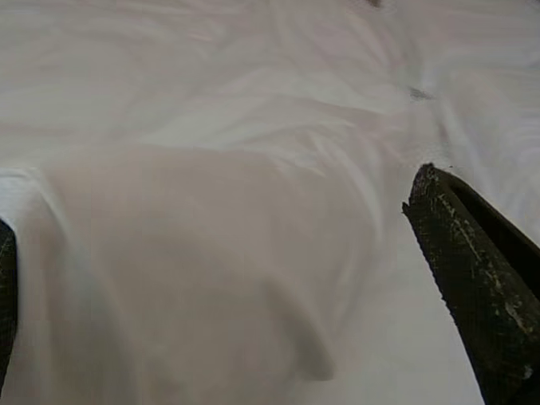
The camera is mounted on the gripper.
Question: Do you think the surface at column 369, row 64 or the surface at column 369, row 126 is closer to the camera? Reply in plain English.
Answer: The nearer to the camera, of the surface at column 369, row 64 and the surface at column 369, row 126, is the surface at column 369, row 126.

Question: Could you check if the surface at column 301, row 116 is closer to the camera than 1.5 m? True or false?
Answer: True

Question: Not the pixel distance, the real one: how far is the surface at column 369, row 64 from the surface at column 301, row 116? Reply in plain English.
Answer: A string stretched from the surface at column 369, row 64 to the surface at column 301, row 116 would measure 0.382 m.

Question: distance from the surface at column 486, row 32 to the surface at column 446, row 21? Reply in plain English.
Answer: distance from the surface at column 486, row 32 to the surface at column 446, row 21 is roughly 0.139 m

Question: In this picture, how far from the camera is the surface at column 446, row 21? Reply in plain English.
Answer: In this image, the depth of the surface at column 446, row 21 is roughly 1.488 m.

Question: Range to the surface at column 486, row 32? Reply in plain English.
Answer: The estimated depth of the surface at column 486, row 32 from the camera is 1.385 m.

